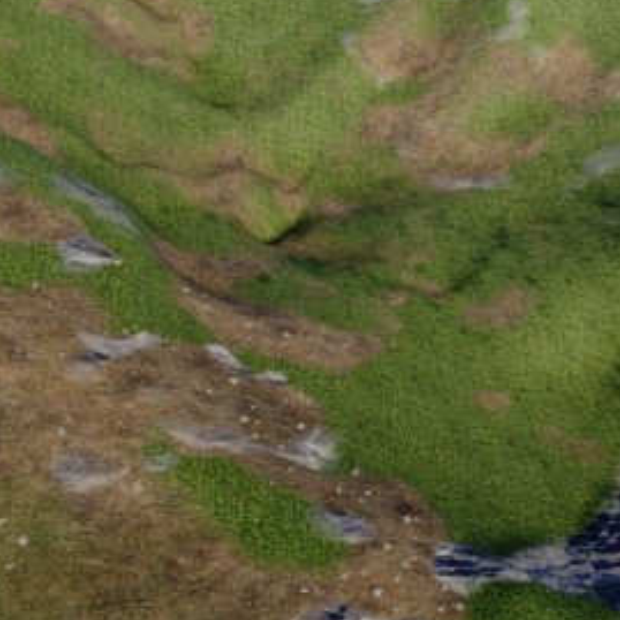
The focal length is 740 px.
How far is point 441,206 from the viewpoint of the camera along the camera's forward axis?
4262 centimetres

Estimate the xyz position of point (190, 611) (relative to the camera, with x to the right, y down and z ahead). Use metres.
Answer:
(-2.81, 7.07, 16.62)

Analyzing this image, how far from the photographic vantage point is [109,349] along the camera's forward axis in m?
23.7

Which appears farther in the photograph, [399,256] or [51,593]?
[399,256]

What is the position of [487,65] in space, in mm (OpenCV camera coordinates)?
(11375, -14753, 49252)

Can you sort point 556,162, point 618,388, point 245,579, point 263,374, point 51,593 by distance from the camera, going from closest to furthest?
point 51,593 < point 245,579 < point 263,374 < point 618,388 < point 556,162

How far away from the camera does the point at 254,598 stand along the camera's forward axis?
56.6 ft

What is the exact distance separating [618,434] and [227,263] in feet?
63.3

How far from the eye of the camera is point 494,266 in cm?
3768

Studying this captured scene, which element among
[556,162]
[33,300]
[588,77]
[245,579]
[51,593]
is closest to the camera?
[51,593]

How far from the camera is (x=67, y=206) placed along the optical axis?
96.0ft

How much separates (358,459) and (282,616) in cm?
842

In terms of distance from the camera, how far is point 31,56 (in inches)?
1655

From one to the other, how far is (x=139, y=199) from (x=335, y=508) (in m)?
21.7

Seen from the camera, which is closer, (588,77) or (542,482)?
(542,482)

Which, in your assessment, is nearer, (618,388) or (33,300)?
(33,300)

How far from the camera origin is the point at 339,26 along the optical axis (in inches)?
2022

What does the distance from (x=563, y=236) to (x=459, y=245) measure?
20.2 ft

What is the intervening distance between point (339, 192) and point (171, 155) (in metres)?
9.42

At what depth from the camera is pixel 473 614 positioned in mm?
18484

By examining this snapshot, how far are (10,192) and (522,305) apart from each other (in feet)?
71.5

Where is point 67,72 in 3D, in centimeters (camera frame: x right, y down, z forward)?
(-1193, -1140, 4260)

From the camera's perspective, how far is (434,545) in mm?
21141
